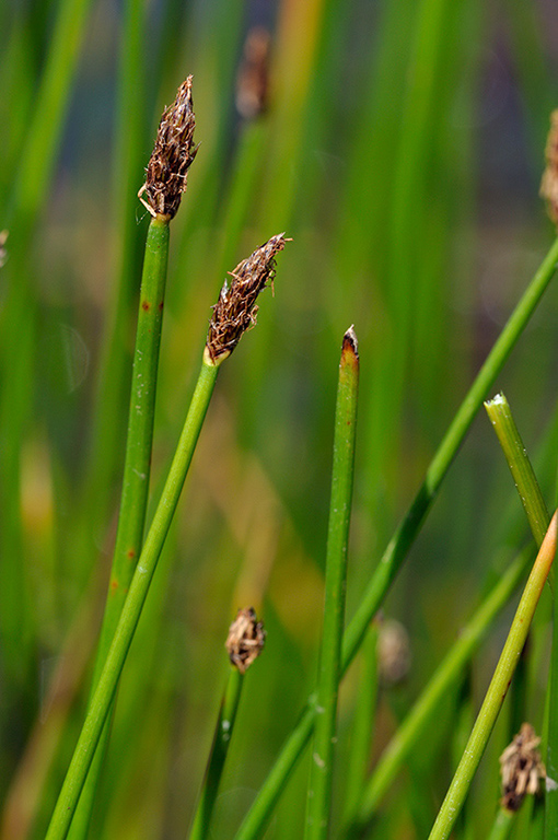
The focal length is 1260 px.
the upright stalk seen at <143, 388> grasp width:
0.002 meters
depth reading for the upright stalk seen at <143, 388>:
0.133 meters
